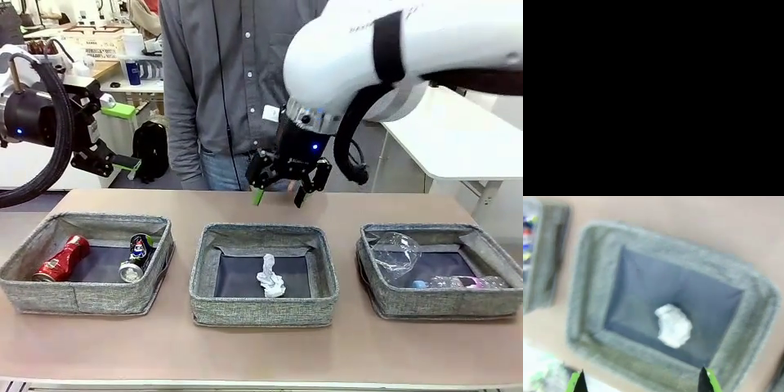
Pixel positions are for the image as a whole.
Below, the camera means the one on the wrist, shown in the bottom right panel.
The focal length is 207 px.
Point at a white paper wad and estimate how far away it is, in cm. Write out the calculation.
Pixel: (674, 326)
Edges: (655, 310), (686, 341)
Size in the image = √((686 − 655)² + (341 − 310)²) = 44 px
Actual size ≈ 7.3 cm
Distance = focal length × actual size ÷ size in the image = 207 × 7.3 ÷ 44 = 34.3 cm
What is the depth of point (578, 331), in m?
0.363
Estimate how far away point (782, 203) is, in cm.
21.3
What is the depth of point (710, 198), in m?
0.257
